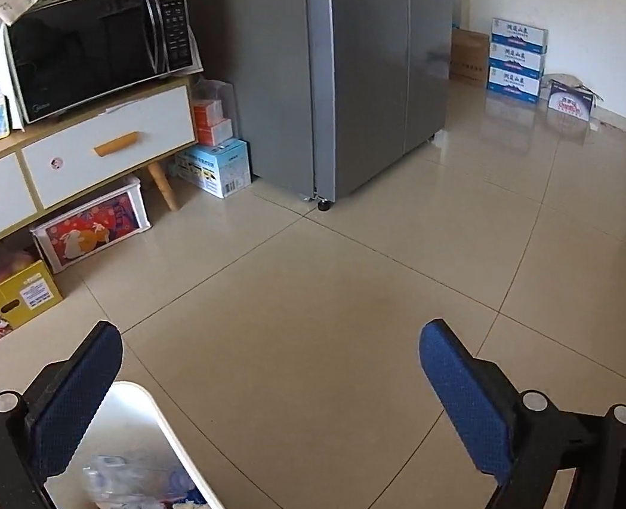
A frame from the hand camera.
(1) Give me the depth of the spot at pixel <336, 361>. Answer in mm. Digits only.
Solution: 690
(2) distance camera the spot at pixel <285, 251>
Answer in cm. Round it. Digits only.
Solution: 95
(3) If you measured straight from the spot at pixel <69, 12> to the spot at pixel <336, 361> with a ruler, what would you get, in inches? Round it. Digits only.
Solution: 36
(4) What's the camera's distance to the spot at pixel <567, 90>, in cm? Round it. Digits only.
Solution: 195
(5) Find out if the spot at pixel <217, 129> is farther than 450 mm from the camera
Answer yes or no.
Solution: yes
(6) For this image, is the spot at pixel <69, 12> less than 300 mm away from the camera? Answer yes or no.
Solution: no
